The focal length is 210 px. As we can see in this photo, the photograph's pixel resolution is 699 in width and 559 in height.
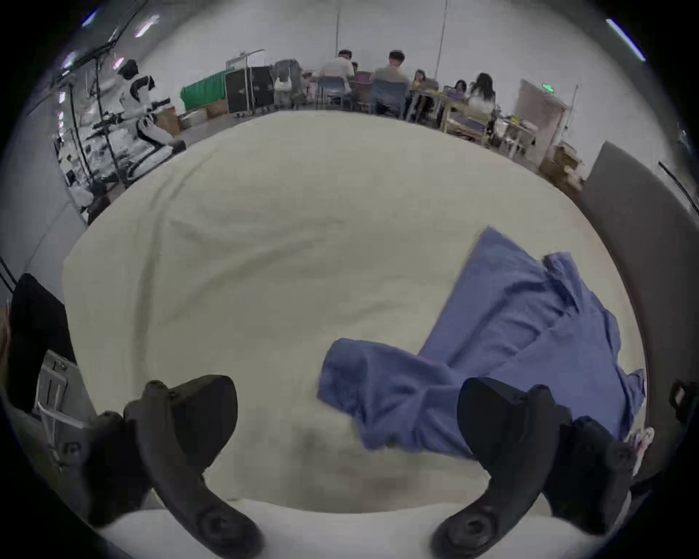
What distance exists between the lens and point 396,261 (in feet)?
0.821

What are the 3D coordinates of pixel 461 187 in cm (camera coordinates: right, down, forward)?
(25.8, -21.7, 40.5)

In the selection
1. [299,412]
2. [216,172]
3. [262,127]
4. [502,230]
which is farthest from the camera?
[262,127]

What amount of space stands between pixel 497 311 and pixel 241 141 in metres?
0.842

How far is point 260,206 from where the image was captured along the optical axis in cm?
30.4

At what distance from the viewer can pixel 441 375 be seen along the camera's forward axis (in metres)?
0.164

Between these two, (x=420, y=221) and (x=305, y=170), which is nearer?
(x=420, y=221)

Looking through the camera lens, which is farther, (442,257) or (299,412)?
(442,257)

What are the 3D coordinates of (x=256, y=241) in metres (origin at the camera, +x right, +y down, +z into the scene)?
(-0.125, -0.052, 0.255)

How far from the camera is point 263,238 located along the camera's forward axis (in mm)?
260

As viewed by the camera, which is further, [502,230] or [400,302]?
[502,230]

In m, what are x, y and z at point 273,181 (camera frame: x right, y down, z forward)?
(-0.149, -0.194, 0.358)

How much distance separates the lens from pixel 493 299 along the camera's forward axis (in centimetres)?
22.0

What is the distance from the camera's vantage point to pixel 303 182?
0.357 m

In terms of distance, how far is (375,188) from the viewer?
1.162ft

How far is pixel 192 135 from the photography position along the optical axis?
10.144 ft

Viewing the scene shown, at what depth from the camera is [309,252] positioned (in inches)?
9.81

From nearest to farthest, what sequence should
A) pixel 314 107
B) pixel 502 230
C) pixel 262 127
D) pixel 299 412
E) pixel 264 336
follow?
pixel 299 412 → pixel 264 336 → pixel 502 230 → pixel 262 127 → pixel 314 107

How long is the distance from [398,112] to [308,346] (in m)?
3.325

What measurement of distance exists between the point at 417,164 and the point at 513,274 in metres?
0.364

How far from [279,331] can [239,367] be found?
0.053 meters

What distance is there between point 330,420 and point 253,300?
14.0 cm

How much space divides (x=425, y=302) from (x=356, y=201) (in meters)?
0.202
